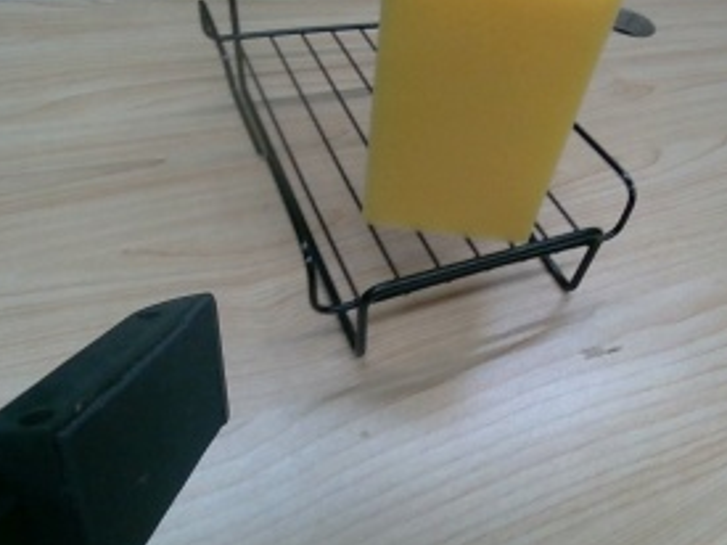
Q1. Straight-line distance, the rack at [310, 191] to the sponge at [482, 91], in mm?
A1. 131mm

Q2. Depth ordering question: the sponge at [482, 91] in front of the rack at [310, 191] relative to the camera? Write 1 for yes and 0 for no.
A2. 1

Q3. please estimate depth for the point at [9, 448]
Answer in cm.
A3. 6.0cm

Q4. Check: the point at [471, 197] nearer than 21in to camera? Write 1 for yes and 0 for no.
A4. 1

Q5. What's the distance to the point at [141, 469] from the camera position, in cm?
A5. 7.2cm

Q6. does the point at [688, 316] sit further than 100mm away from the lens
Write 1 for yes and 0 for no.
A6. 1

